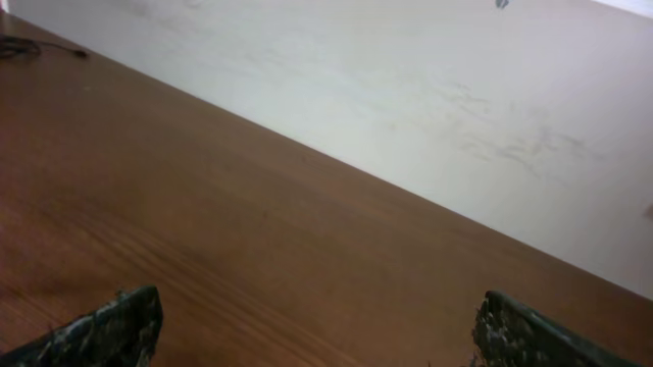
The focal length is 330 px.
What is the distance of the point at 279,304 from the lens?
31.1 centimetres

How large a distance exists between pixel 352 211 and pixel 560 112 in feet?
1.153

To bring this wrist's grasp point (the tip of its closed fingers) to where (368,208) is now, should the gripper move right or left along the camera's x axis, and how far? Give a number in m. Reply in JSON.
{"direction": "right", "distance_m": 0.071}

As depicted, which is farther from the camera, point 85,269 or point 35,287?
point 85,269

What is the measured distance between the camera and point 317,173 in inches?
22.52

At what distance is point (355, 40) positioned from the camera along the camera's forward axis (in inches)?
22.19

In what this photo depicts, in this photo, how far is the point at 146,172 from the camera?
16.64 inches

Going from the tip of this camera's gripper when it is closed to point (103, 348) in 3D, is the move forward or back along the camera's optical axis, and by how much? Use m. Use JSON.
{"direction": "back", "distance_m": 0.025}

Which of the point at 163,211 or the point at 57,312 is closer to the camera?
the point at 57,312

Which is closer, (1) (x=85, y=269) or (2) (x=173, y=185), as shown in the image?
(1) (x=85, y=269)

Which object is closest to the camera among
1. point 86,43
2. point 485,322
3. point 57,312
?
point 485,322

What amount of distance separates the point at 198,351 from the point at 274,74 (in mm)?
512

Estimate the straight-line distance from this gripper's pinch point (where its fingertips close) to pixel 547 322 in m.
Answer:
0.054

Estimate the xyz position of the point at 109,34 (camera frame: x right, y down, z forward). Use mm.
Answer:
(-477, -332, 732)

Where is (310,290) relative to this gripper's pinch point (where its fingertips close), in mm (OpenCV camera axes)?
(-13, 75, 244)

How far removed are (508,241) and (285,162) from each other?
41.3 cm

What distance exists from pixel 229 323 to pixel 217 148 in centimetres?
33.0

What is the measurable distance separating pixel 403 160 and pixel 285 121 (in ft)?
0.801

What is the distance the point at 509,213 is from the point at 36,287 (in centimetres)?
64.1

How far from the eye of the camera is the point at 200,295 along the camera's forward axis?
0.959ft

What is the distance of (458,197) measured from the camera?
0.602 m

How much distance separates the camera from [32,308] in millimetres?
239

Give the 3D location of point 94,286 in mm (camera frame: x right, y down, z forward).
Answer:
(-188, 85, 268)

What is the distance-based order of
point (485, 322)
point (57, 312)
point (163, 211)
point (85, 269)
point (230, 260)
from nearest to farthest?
point (485, 322), point (57, 312), point (85, 269), point (230, 260), point (163, 211)

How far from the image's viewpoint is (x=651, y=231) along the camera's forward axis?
516 millimetres

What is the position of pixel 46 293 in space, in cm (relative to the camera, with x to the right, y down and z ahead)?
(-21.3, 8.5, 25.2)

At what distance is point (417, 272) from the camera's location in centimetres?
41.7
